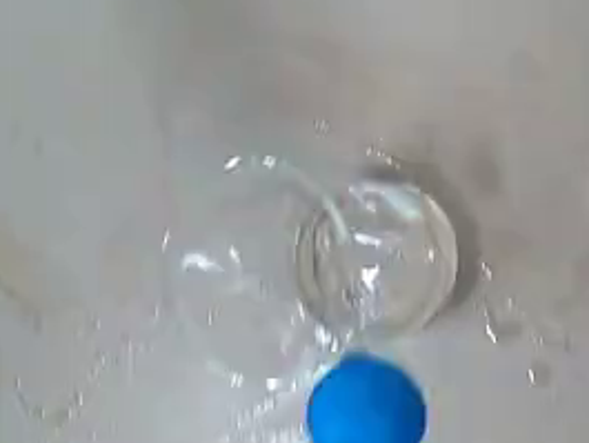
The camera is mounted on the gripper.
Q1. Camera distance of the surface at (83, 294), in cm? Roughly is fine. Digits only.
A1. 56

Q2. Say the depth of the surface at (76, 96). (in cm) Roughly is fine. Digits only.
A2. 56

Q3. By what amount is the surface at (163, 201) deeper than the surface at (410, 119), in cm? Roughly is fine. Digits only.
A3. 8

